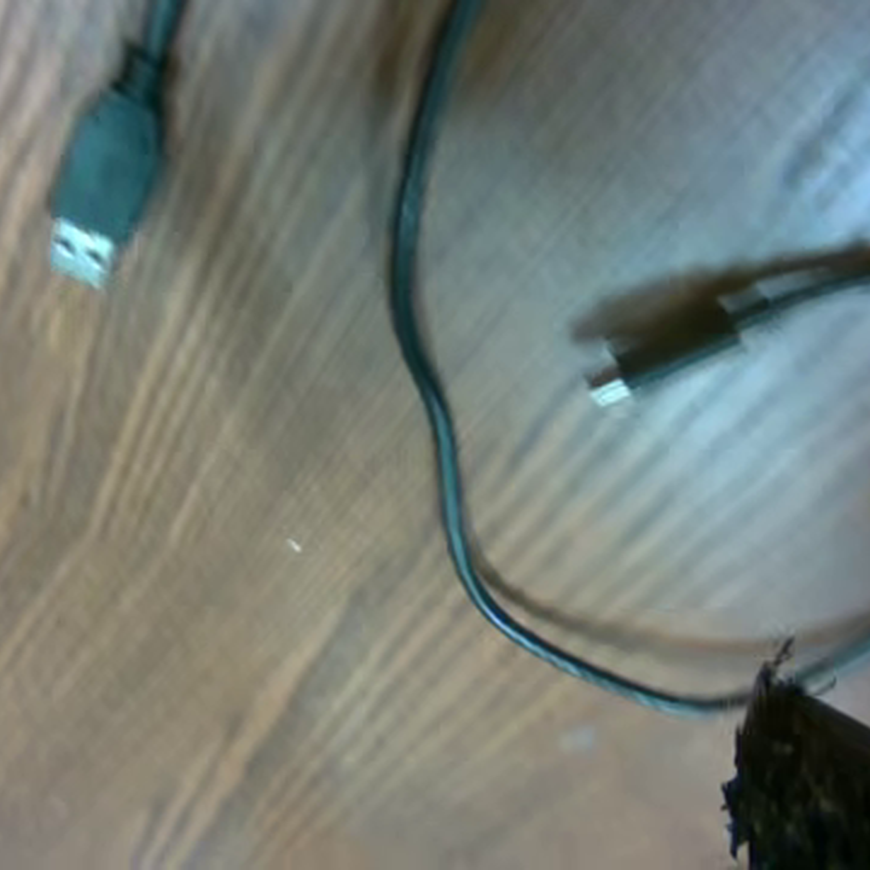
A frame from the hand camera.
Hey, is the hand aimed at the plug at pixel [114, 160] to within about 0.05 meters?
no
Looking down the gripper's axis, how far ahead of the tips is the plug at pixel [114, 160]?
79 millimeters
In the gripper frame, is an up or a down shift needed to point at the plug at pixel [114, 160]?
up
